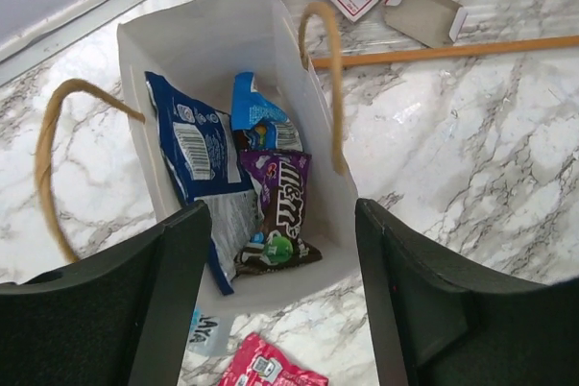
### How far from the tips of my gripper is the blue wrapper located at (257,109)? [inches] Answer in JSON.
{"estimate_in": 6.0}

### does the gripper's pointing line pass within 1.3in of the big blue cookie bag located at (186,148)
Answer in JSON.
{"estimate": false}

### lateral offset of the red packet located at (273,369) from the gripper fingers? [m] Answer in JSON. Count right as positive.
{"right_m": -0.019}

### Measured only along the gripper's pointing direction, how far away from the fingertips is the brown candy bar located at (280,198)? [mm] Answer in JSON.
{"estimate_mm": 76}

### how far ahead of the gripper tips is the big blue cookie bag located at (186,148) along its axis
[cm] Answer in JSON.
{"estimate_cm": 7.4}

